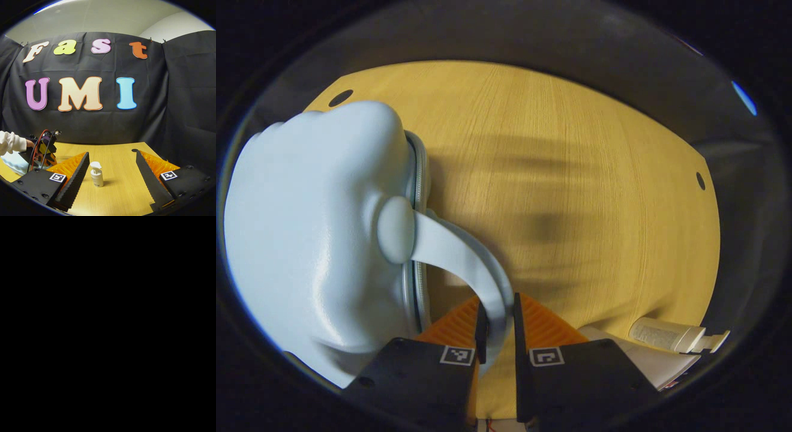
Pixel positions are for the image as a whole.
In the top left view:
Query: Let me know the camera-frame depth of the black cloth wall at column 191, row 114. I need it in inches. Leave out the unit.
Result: 22.1
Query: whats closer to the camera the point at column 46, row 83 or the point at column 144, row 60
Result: point at column 46, row 83
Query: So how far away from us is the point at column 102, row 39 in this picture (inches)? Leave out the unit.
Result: 31.0
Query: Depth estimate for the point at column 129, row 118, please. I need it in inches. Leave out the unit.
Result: 29.8
